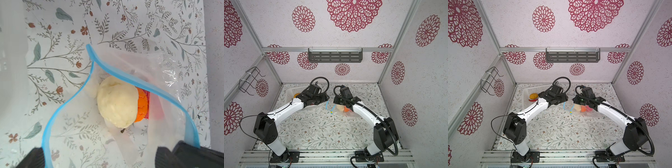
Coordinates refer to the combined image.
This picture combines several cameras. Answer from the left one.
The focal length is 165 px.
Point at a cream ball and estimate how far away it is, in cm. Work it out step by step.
Position in the image: (117, 102)
Edges: (97, 93), (137, 111)
Size in the image = √((137 − 97)² + (111 − 93)²) = 44 px
Real size ≈ 6.7 cm
Depth = focal length × real size ÷ size in the image = 165 × 6.7 ÷ 44 = 25.1 cm
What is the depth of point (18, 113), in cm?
14.0
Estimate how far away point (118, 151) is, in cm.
32.9
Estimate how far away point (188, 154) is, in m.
0.12
